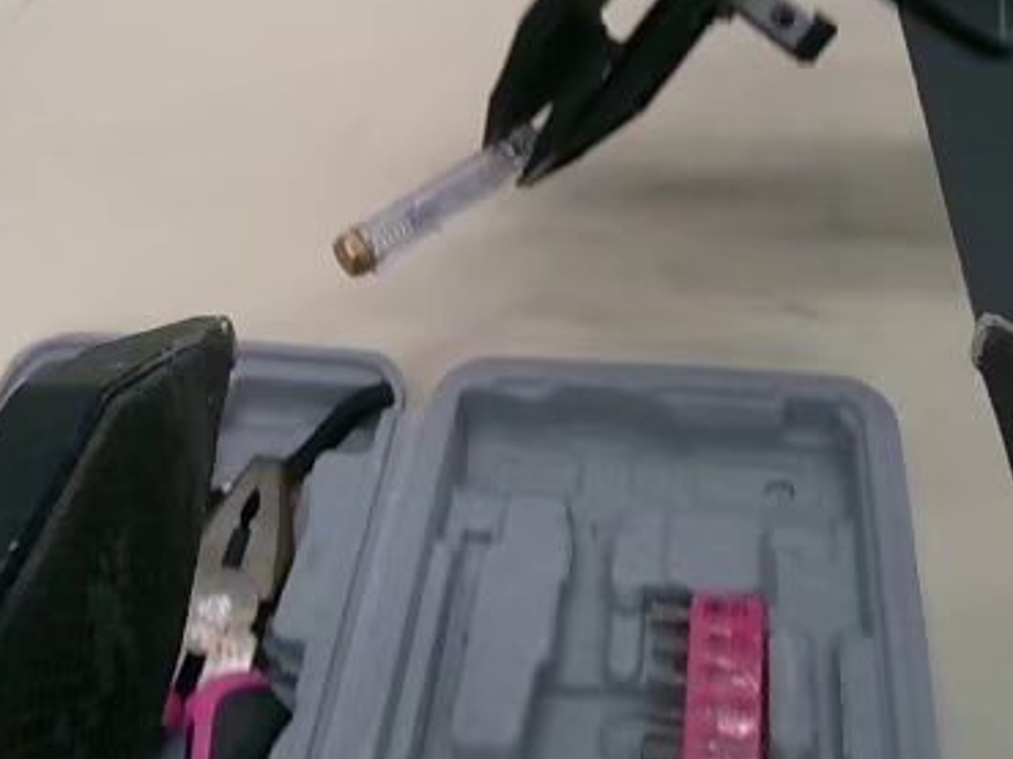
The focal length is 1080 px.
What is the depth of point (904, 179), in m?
0.361
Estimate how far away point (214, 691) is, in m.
0.236
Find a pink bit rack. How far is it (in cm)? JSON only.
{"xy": [710, 700], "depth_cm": 22.7}
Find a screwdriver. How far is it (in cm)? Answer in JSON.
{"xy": [428, 201], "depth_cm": 30.0}
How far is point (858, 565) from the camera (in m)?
0.253
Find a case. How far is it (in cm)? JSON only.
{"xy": [844, 434], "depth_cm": 27.6}
